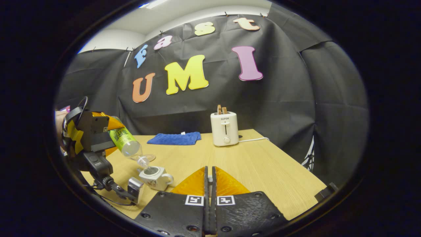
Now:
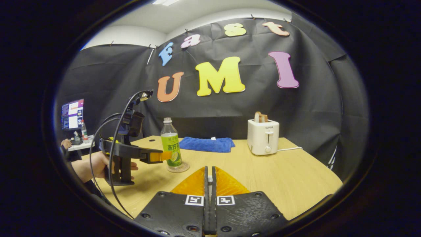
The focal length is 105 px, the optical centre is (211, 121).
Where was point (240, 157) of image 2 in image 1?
[203, 149]
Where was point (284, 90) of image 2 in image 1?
[248, 83]
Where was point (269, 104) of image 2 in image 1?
[232, 97]
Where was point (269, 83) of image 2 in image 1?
[231, 77]
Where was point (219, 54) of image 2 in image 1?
[186, 53]
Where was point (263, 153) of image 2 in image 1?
[224, 144]
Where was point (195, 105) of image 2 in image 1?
[165, 103]
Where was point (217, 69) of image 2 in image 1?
[183, 68]
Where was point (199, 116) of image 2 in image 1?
[168, 113]
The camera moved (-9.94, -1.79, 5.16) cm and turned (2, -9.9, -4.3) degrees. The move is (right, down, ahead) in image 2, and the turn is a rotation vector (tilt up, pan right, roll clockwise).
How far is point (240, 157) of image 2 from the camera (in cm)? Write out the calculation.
In image 1: (203, 149)
Lens distortion: too large to triangulate
Depth by eye ≈ 42.5 cm
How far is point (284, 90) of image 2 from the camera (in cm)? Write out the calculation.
In image 1: (248, 83)
Lens distortion: too large to triangulate
Depth by eye ≈ 49.7 cm
